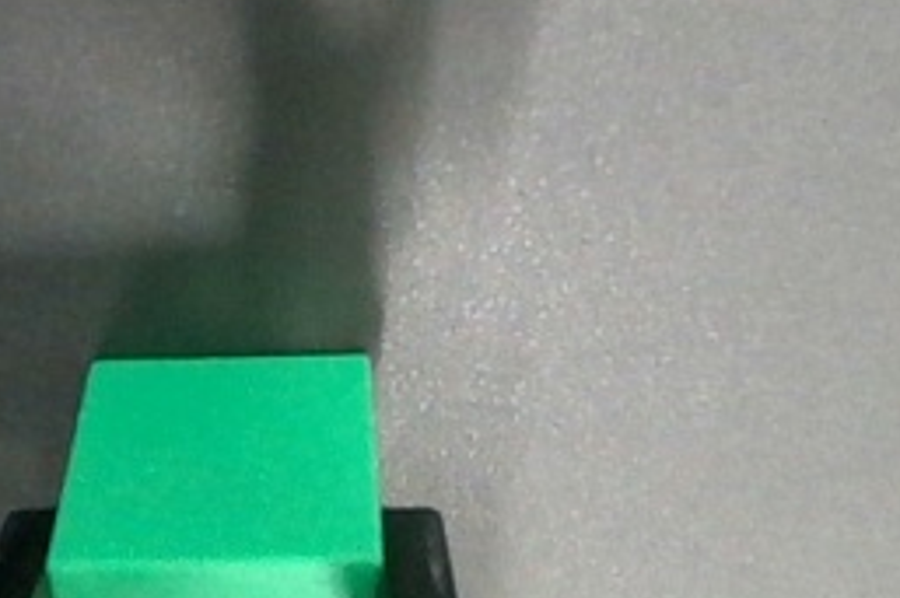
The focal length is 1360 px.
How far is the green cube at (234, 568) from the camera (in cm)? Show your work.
True span ≈ 3.3 cm
Edges: (50, 574), (379, 564)
Apparent span = √((379 - 50)² + (574 - 564)²) = 329 px
Depth = focal length × true span / apparent span = 1360 × 3.3 / 329 = 13.6 cm
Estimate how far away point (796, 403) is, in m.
0.174
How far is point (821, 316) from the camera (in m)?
0.167
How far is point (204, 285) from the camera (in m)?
0.161
